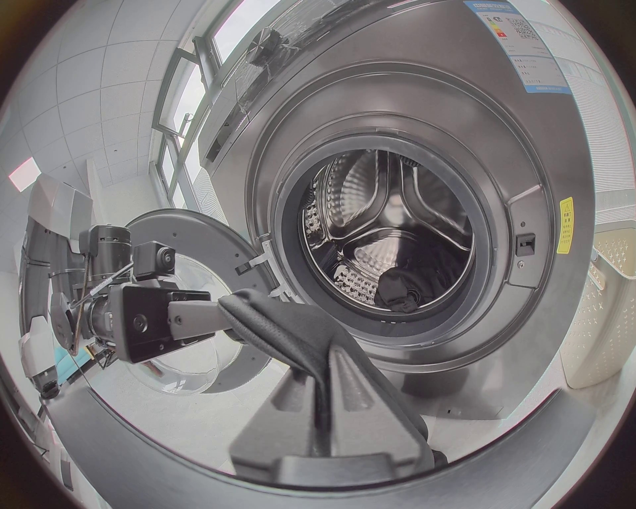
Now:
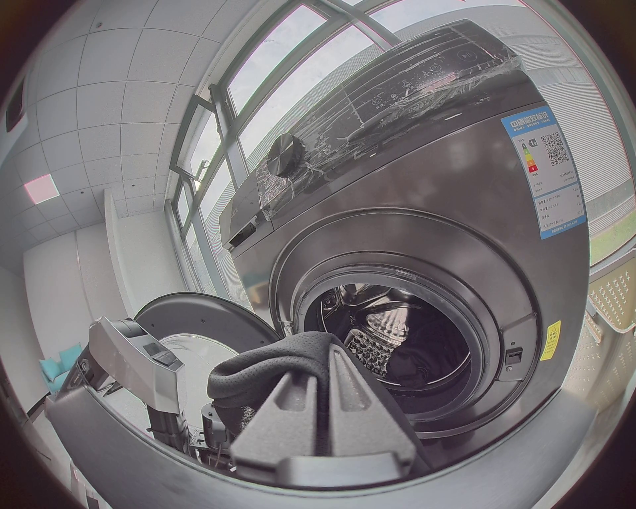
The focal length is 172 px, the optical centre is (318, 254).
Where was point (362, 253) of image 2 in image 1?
[340, 119]
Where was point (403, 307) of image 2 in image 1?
[393, 236]
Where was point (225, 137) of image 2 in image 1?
[210, 86]
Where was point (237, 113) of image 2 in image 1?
[222, 62]
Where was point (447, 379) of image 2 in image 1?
[443, 299]
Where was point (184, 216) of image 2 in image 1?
[169, 176]
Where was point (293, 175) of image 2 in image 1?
[269, 58]
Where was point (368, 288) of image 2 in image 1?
[355, 217]
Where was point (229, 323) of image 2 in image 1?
[202, 235]
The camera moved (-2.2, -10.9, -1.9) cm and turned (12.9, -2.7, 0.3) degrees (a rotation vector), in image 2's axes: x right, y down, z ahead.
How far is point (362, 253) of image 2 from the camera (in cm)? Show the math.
Same point in image 1: (340, 119)
Lens distortion: too large to triangulate
Depth ≈ 20.6 cm
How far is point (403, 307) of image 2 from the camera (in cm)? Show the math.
Same point in image 1: (393, 236)
Lens distortion: too large to triangulate
Depth ≈ 47.9 cm
